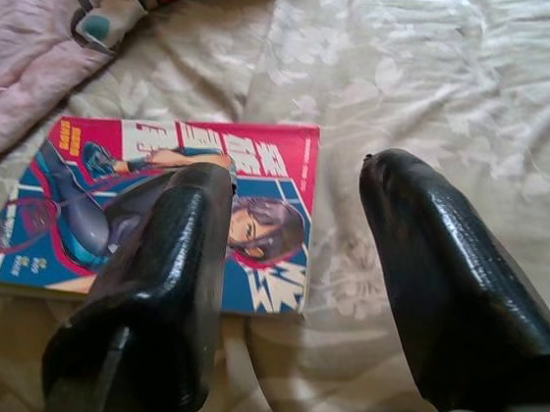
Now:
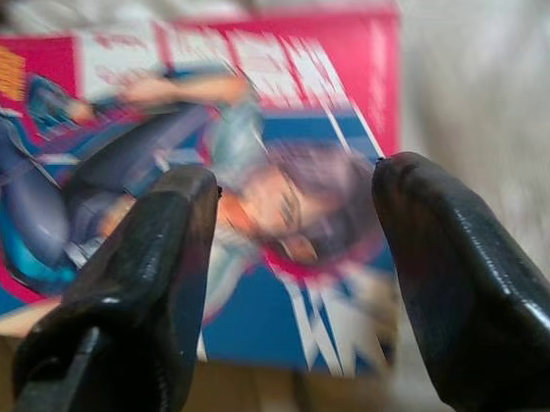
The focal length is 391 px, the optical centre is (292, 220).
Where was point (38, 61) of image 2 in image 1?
[94, 134]
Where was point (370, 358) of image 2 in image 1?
[289, 304]
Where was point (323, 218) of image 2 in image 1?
[268, 235]
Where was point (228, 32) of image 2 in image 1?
[220, 131]
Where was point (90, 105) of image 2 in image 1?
[126, 162]
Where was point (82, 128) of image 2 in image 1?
[120, 176]
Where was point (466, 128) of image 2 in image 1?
[353, 196]
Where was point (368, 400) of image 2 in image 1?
[287, 339]
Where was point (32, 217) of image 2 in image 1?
[84, 226]
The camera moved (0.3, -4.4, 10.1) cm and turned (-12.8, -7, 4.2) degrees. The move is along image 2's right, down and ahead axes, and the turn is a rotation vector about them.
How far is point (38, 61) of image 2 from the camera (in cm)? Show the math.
In image 1: (94, 134)
Lens distortion: small
With the camera's turn undone = (94, 134) rotated by (12.8, 7, -4.2) degrees = (130, 58)
Parallax in x = 130 - 38 = 92 px
Pixels from centre = 130 - 292 = -162 px
Depth = (focal length × move right - pixels from centre × move ahead) / parallax = (391 × 0.3 - (-162) × 10.1) / 92 = (117.3 - (-1636.2)) / 92 = 1753.5 / 92 = 19.1 cm
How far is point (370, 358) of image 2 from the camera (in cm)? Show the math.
In image 1: (289, 304)
Lens distortion: small
With the camera's turn undone = (289, 304) rotated by (12.8, 7, -4.2) degrees = (340, 214)
Parallax in y = 214 - 358 = -144 px
Pixels from centre = 214 - 220 = -6 px
Depth = (focal length × move down - pixels from centre × move ahead) / parallax = (391 × (-4.4) - (-6) × 10.1) / (-144) = (-1720.4 - (-60.6)) / (-144) = -1659.8 / (-144) = 11.5 cm
